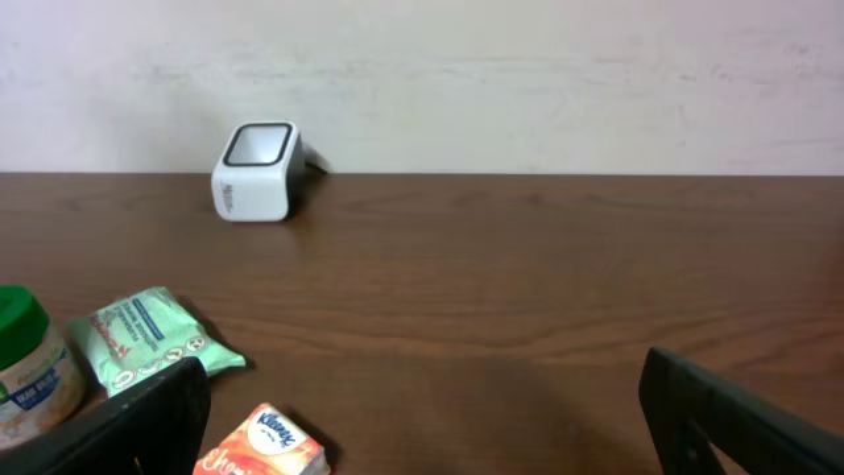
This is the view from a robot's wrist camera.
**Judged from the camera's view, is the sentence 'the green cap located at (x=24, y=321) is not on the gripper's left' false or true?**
False.

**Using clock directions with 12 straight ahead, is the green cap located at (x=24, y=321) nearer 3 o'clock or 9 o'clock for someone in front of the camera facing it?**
3 o'clock.

